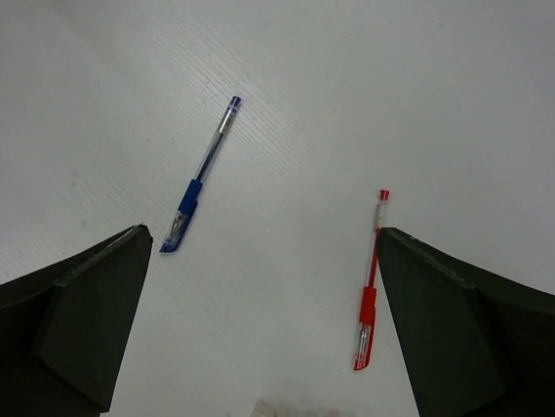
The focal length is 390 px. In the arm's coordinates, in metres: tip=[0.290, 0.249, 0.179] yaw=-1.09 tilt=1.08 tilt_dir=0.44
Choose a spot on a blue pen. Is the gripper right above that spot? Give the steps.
Blue pen: pixel (187, 207)
Spot straight below the gripper: (248, 253)
Error right in the image ~ -0.051 m
Error up in the image ~ 0.037 m
Image right, in the arm's axes = (cos(yaw), sin(yaw)) = (cos(-1.09), sin(-1.09)) = (0.462, -0.887)
Image up, in the arm's axes = (-sin(yaw), cos(yaw)) = (0.887, 0.462)
Move = error right * image right + error up * image up = -0.051 * (0.462, -0.887) + 0.037 * (0.887, 0.462) = (0.009, 0.062) m
Goal = tip + move = (0.290, 0.249) + (0.009, 0.062) = (0.299, 0.311) m
Length of the move = sqrt(0.009**2 + 0.062**2) = 0.063 m
Lined up (within 0.02 m)? 0.063 >= 0.02, so no
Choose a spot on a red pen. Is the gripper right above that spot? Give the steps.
Red pen: pixel (369, 295)
Spot straight below the gripper: (248, 253)
Error right in the image ~ 0.098 m
Error up in the image ~ -0.034 m
Image right, in the arm's axes = (cos(yaw), sin(yaw)) = (cos(-1.09), sin(-1.09)) = (0.462, -0.887)
Image up, in the arm's axes = (-sin(yaw), cos(yaw)) = (0.887, 0.462)
Move = error right * image right + error up * image up = 0.098 * (0.462, -0.887) + (-0.034) * (0.887, 0.462) = (0.015, -0.103) m
Goal = tip + move = (0.290, 0.249) + (0.015, -0.103) = (0.305, 0.146) m
Length of the move = sqrt(0.015**2 + (-0.103)**2) = 0.104 m
Lined up (within 0.02 m)? 0.104 >= 0.02, so no
